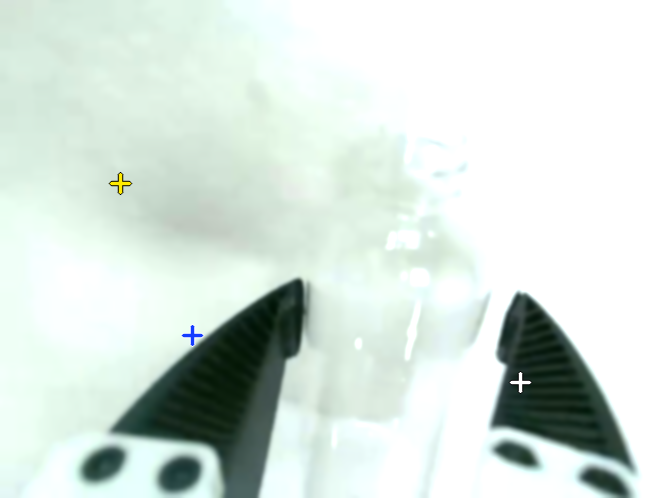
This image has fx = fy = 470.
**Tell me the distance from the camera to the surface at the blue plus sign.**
172 millimetres

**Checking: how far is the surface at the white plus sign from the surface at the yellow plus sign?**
128 millimetres

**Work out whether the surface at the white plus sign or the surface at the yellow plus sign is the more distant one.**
the surface at the yellow plus sign

